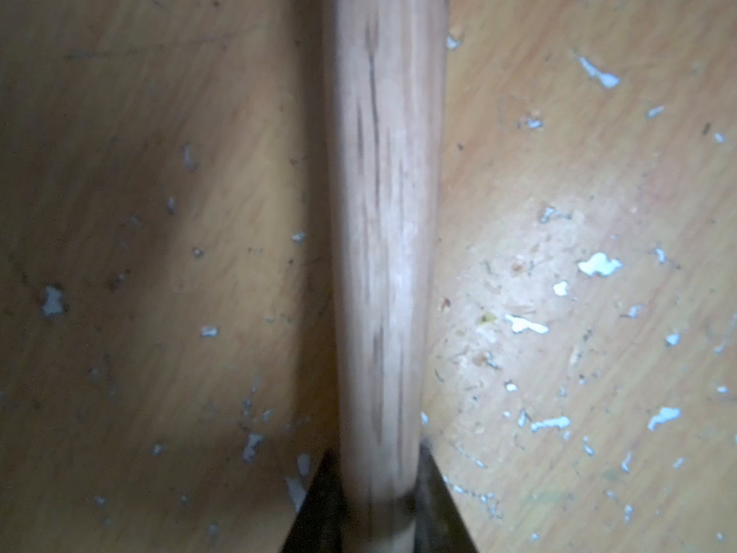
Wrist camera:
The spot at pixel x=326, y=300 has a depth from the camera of 0.090 m.
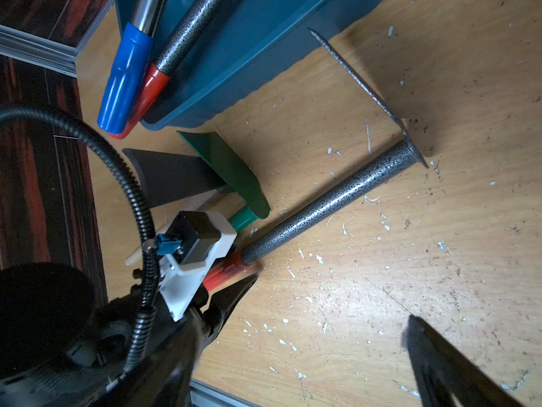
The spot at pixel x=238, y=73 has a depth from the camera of 0.228 m.
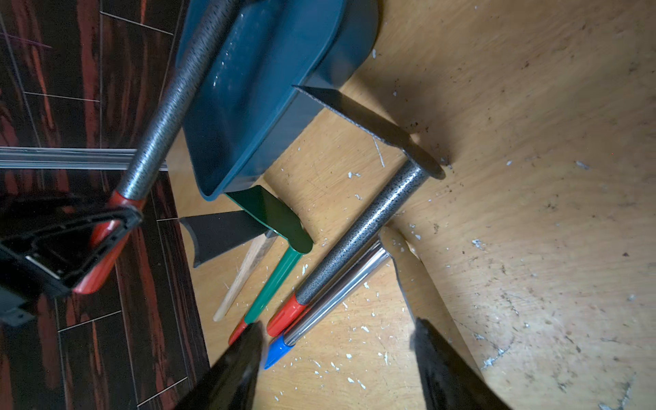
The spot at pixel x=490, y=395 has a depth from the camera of 0.062 m.
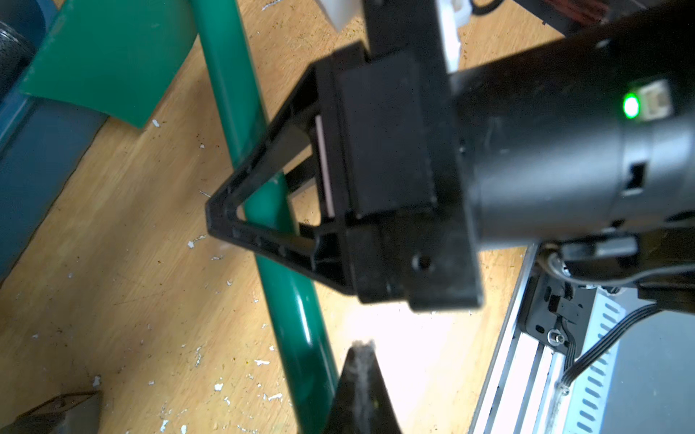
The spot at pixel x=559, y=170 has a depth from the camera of 0.063 m.
